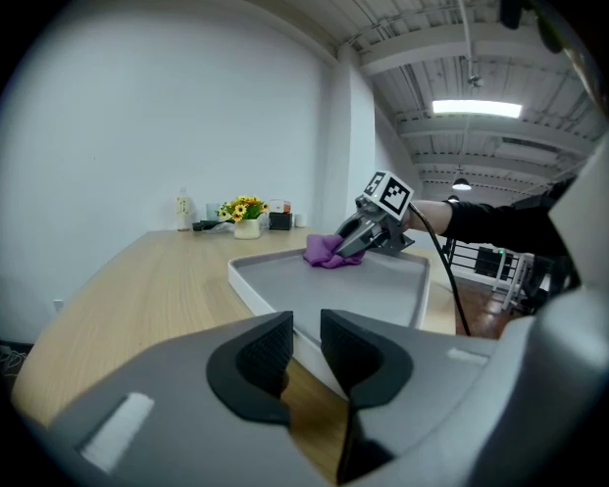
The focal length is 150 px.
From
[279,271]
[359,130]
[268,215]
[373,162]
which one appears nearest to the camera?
[279,271]

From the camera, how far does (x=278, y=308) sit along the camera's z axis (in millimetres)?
155

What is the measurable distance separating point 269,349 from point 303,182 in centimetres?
117.3

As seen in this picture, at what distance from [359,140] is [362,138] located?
2.61 inches

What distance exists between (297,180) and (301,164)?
14.1 centimetres

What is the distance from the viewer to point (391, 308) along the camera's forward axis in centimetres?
14.8

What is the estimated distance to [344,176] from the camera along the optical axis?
111.8 cm

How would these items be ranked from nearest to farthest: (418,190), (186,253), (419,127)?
1. (186,253)
2. (419,127)
3. (418,190)

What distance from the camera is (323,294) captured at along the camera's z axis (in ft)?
0.585

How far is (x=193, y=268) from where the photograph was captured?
24.6cm

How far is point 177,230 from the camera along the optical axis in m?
0.608

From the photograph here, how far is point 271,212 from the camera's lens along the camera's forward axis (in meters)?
0.810

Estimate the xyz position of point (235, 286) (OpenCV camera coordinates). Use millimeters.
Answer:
(-95, 60, 190)

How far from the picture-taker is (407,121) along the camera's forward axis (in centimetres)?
232.1

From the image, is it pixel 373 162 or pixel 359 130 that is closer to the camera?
pixel 359 130

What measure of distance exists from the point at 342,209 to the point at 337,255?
3.153 feet

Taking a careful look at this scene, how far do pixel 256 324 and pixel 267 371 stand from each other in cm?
2.8

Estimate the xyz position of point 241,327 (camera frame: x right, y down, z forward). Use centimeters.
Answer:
(-3.4, 4.6, 7.1)

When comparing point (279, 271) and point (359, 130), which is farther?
point (359, 130)

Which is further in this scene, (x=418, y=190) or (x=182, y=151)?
(x=418, y=190)

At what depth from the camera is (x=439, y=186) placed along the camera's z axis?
12.390ft

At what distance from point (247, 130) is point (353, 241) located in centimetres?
97.3

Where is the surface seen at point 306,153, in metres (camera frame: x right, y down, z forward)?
(0.014, -0.719, 1.070)
